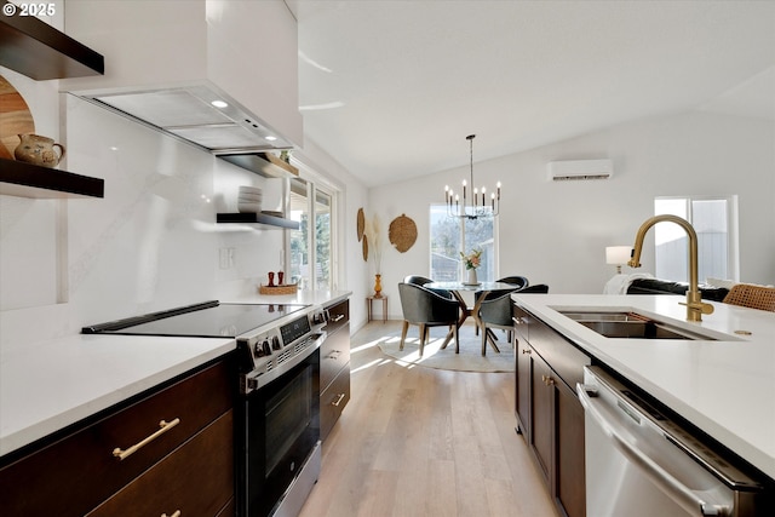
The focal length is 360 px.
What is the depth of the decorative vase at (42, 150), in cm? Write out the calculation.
Edges: (17, 145), (64, 156)
Physical size ≈ 13.5 cm
Apparent size = √((64 − 17)² + (156 − 145)²) = 48 px
Distance from the camera = focal length × physical size ÷ apparent size = 360 × 13.5 ÷ 48 = 101.2 cm
